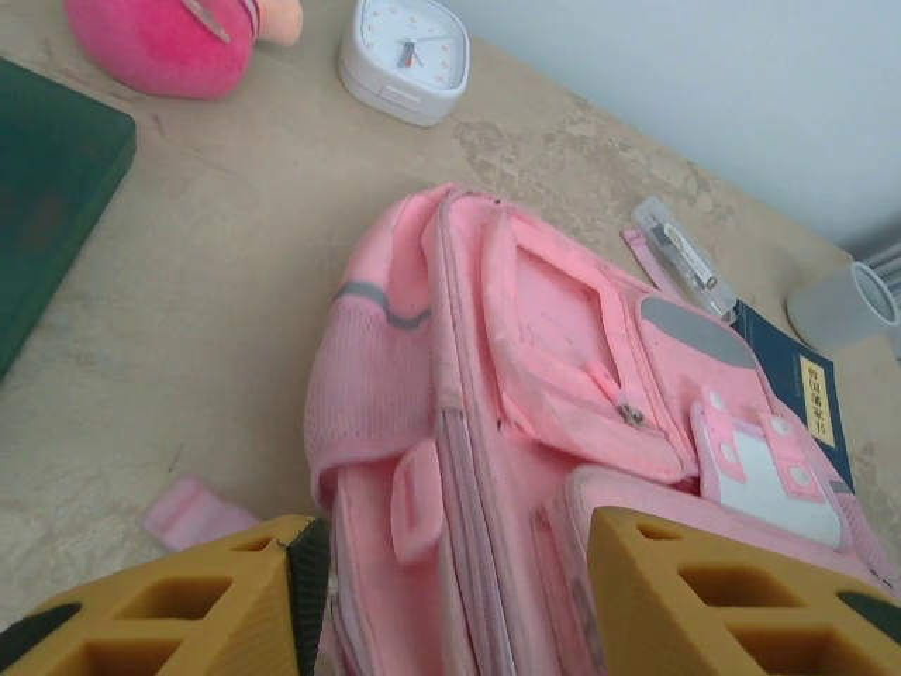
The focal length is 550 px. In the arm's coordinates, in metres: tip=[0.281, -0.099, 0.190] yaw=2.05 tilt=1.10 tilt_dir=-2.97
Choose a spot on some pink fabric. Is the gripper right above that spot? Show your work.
Pink fabric: at (148, 42)
Where the gripper would land: (229, 612)
Error right in the picture ≈ -0.102 m
Error up in the picture ≈ 0.246 m
Picture right, in the arm's axes = (cos(yaw), sin(yaw)) = (cos(2.05), sin(2.05)) = (-0.461, 0.887)
Picture up, in the arm's axes = (-sin(yaw), cos(yaw)) = (-0.887, -0.461)
Move = error right × picture right + error up × picture up = -0.102 × (-0.461, 0.887) + 0.246 × (-0.887, -0.461) = (-0.171, -0.204) m
Target = tip + move = (0.281, -0.099) + (-0.171, -0.204) = (0.110, -0.303) m
Length of the move = √((-0.171)² + (-0.204)²) = 0.266 m
Lined up (within 0.02 m)? 0.266 ≥ 0.02, so no
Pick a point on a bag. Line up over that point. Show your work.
Bag: at (508, 386)
Where the gripper would land: (229, 612)
Error right in the picture ≈ 0.081 m
Error up in the picture ≈ 0.086 m
Picture right, in the arm's axes = (cos(yaw), sin(yaw)) = (cos(2.05), sin(2.05)) = (-0.461, 0.887)
Picture up, in the arm's axes = (-sin(yaw), cos(yaw)) = (-0.887, -0.461)
Move = error right × picture right + error up × picture up = 0.081 × (-0.461, 0.887) + 0.086 × (-0.887, -0.461) = (-0.114, 0.032) m
Target = tip + move = (0.281, -0.099) + (-0.114, 0.032) = (0.167, -0.067) m
Length of the move = √((-0.114)² + 0.032²) = 0.118 m
Lined up before the move (within 0.02 m)? 0.118 ≥ 0.02, so no
